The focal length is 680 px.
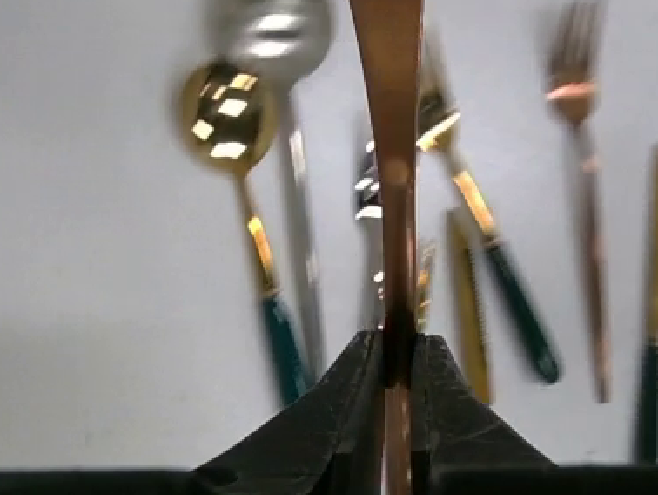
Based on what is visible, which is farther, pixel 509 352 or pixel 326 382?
pixel 509 352

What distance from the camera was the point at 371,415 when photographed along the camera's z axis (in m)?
0.101

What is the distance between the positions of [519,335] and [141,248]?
0.189m

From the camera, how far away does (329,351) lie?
1.058 feet

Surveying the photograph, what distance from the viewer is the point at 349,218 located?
320 millimetres

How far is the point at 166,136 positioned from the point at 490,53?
0.521ft

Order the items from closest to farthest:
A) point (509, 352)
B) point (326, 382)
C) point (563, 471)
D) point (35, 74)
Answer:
point (563, 471) < point (326, 382) < point (35, 74) < point (509, 352)

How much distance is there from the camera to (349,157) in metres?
0.318

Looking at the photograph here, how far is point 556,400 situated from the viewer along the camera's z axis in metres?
0.357

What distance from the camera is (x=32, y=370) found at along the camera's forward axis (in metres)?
0.292

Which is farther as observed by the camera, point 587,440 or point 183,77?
point 587,440

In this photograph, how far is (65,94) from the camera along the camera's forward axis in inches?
11.32

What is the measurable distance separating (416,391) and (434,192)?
0.770ft

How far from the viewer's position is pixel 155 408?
30.5cm

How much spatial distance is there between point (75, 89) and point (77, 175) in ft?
0.111

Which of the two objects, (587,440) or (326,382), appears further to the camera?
(587,440)

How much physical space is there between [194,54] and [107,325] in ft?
0.389

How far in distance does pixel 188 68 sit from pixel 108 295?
10.0 centimetres

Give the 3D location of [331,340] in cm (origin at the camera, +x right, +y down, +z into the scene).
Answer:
(0.2, 4.4, 32.2)

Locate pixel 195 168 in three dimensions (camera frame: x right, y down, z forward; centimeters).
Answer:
(-5.6, -3.3, 30.2)

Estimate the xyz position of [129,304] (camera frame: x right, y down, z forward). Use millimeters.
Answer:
(-83, 24, 299)

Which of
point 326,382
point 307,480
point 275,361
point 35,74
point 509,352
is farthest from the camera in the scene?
point 509,352

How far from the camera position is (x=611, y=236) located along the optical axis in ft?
1.177
